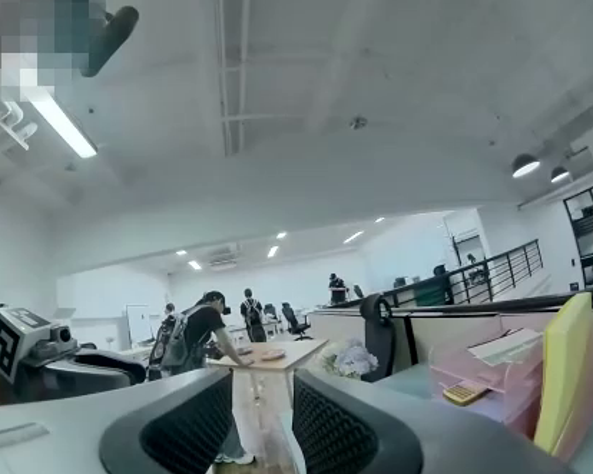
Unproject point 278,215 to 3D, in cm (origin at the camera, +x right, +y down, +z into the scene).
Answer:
(-24.2, -30.0, 298.9)

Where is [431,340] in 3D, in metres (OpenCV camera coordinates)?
(0.713, 0.503, 0.970)

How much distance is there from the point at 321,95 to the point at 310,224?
172.8cm

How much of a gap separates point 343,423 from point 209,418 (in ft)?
0.178

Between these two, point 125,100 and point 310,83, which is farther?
point 310,83

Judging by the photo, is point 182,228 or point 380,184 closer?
point 182,228

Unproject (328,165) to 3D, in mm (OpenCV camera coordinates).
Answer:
(502, -1091, 3298)

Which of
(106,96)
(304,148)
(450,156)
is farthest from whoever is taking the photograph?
(450,156)

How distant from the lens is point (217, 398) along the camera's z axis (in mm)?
75

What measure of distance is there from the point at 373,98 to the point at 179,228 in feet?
10.652

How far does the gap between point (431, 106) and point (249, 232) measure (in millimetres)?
3554

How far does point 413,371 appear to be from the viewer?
3.014 feet

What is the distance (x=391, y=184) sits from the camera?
11.359 ft

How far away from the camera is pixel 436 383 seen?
0.446m

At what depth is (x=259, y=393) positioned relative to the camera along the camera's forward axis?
2.478 m

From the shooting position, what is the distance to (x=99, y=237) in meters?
2.314

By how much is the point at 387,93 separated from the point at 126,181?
397.4cm

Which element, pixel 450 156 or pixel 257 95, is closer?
pixel 257 95

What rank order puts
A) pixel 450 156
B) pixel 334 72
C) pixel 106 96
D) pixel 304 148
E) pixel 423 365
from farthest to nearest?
pixel 450 156 → pixel 304 148 → pixel 334 72 → pixel 106 96 → pixel 423 365

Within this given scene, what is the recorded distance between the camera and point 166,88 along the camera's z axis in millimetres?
1818

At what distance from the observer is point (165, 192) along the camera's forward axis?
2.708 m

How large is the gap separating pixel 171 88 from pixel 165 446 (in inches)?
107.84

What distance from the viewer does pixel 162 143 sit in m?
2.473
